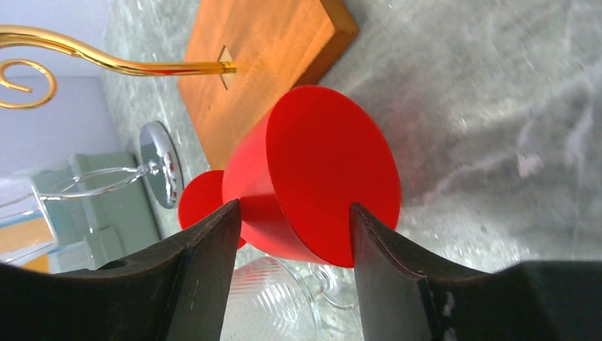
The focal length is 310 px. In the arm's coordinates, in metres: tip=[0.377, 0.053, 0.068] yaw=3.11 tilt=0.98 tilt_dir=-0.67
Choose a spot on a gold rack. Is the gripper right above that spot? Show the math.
Gold rack: at (18, 35)
Going straight down, the gripper lands at: (294, 207)
Gap right in the picture ≈ -0.141 m
Gap up in the picture ≈ 0.081 m
Picture right, in the arm's axes = (cos(yaw), sin(yaw)) = (cos(3.11), sin(3.11)) = (-1.000, 0.032)
Picture up, in the arm's axes = (-sin(yaw), cos(yaw)) = (-0.032, -1.000)
Move = gap right · picture right + gap up · picture up = -0.141 · (-1.000, 0.032) + 0.081 · (-0.032, -1.000) = (0.138, -0.086) m
Goal = tip + move = (0.377, 0.053) + (0.138, -0.086) = (0.515, -0.033) m
Distance to move = √(0.138² + (-0.086)²) = 0.163 m
Lined up (within 0.02 m)? 0.163 ≥ 0.02, so no
